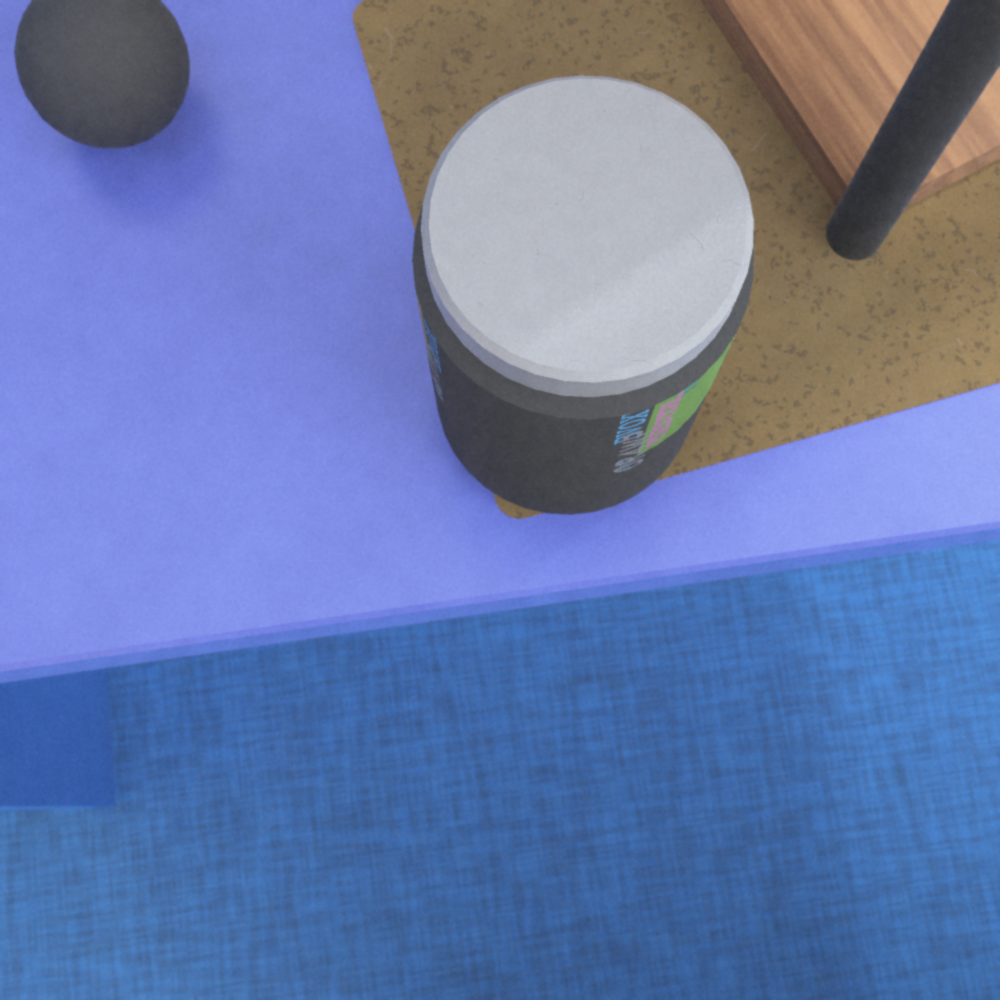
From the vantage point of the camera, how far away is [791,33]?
0.446 metres

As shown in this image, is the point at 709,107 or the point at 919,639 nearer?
the point at 709,107

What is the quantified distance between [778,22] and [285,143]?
179 mm

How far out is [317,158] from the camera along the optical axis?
0.454 meters

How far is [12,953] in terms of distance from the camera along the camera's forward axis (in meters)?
1.263

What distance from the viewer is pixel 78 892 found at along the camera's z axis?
1276 mm

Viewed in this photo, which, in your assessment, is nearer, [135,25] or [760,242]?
[135,25]

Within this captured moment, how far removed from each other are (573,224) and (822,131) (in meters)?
0.174

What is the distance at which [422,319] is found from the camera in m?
0.331

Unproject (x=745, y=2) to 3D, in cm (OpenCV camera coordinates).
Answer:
(8.7, -17.5, 44.9)

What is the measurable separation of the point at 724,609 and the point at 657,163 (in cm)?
106.7

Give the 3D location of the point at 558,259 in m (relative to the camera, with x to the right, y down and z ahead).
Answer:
(0.014, -0.057, 0.301)

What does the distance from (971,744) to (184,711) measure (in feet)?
2.654

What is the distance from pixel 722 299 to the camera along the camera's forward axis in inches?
11.76

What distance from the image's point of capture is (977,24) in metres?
0.312

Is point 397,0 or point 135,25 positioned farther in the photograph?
point 397,0

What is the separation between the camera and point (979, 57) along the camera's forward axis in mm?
322
